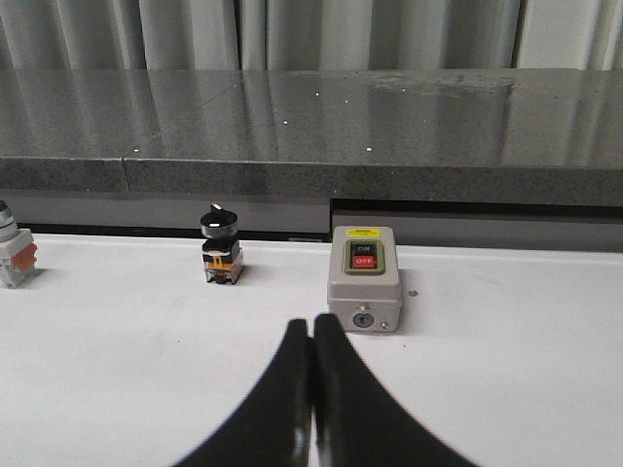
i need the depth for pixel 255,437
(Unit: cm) 6.7 cm
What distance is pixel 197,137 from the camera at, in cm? 58.5 cm
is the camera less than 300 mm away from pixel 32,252 no
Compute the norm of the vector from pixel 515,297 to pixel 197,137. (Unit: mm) 394 mm
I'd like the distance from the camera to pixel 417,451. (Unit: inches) 2.5 in
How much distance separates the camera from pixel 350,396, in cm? 7.7 cm
